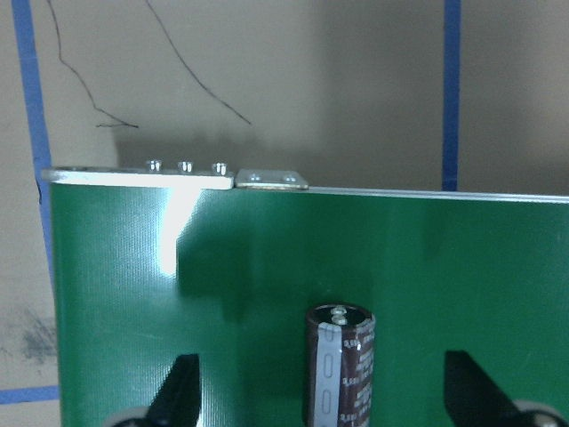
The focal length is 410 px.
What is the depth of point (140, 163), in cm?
24.3
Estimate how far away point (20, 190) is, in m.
0.241
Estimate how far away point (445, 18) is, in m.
0.241
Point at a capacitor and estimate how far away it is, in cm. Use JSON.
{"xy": [340, 329], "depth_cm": 16.9}
